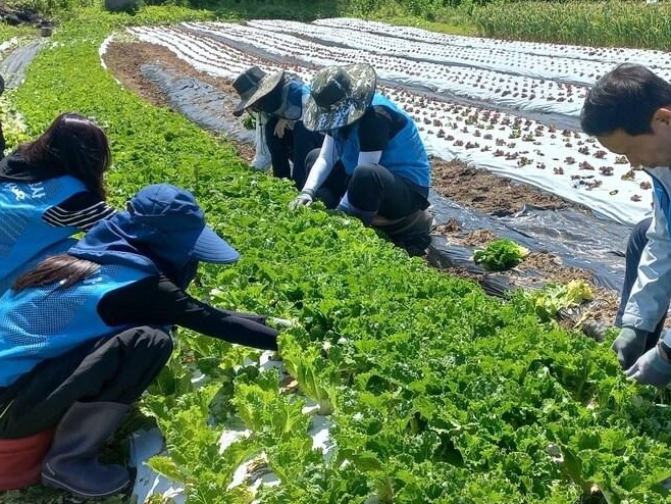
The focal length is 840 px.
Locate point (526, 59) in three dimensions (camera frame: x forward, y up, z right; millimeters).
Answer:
(17299, 3989, 3984)

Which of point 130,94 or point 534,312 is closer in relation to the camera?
point 534,312

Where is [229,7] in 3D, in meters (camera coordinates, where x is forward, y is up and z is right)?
(36.75, 10.19, -4.26)

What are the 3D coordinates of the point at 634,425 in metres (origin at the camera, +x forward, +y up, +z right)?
(3.22, -0.69, 1.19)

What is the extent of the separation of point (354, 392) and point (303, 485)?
0.59m

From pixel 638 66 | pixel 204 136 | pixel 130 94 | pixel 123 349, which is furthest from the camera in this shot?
pixel 130 94

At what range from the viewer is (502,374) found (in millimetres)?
3570

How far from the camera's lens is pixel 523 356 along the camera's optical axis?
372 centimetres

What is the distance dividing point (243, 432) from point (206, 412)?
14.1 inches

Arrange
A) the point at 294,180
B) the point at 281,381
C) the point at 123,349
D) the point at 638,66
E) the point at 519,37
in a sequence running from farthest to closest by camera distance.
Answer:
the point at 519,37 > the point at 294,180 > the point at 281,381 > the point at 123,349 > the point at 638,66

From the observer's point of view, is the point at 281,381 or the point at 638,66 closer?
the point at 638,66

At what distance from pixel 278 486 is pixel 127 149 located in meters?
5.78

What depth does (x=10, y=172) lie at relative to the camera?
4.66 metres

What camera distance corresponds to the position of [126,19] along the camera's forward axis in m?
32.1

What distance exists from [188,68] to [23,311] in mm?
15774

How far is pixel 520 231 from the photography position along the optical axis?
6615 mm

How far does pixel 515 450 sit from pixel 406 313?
122 cm

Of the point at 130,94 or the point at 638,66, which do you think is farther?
the point at 130,94

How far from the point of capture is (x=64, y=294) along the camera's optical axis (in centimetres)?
372

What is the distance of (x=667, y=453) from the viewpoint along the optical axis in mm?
2939

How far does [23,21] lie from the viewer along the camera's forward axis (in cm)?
3230

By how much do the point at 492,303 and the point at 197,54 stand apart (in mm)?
18225

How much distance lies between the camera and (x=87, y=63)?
1780 cm
